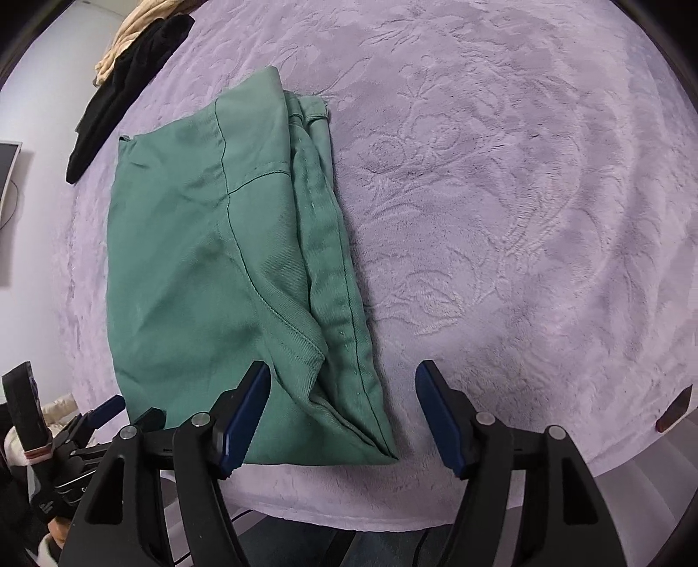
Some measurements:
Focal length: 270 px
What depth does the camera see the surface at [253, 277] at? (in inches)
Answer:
5.3
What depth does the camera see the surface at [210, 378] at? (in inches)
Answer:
6.4
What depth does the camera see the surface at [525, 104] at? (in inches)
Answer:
4.5
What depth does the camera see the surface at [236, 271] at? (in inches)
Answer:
5.6
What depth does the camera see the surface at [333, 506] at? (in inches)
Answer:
6.1
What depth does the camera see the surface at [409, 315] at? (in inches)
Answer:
5.7
